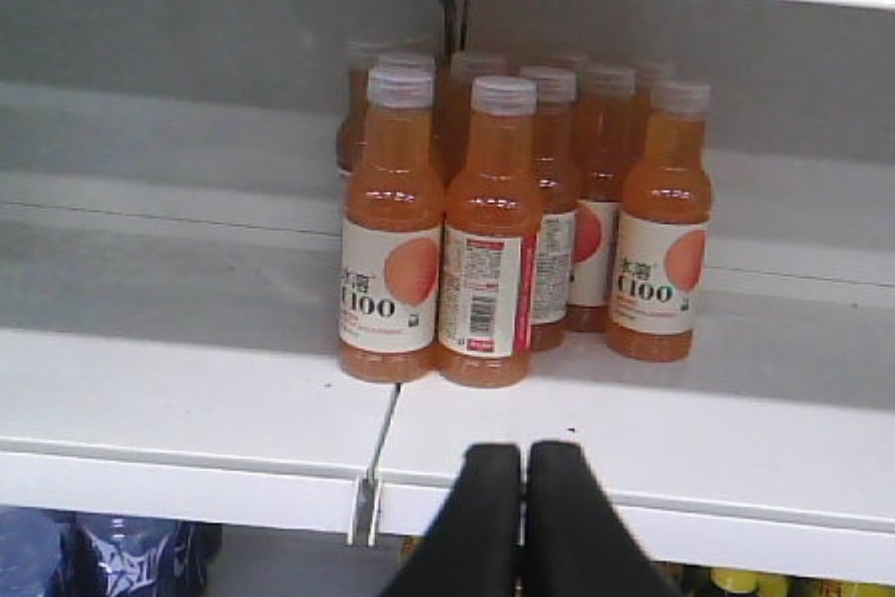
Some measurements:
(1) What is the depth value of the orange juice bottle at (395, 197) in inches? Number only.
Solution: 23.9
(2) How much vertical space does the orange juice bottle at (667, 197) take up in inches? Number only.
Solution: 7.4
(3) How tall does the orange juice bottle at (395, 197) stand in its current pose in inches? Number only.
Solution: 7.6
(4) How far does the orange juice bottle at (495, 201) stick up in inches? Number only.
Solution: 7.5
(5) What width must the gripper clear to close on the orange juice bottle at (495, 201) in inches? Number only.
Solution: 2.3
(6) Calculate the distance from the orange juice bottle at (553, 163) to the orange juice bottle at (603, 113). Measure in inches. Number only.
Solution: 3.3
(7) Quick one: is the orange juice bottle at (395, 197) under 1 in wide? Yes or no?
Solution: no
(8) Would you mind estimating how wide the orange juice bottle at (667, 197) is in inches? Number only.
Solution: 2.3
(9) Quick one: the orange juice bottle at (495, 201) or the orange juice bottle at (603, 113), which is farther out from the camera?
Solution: orange juice bottle at (603, 113)
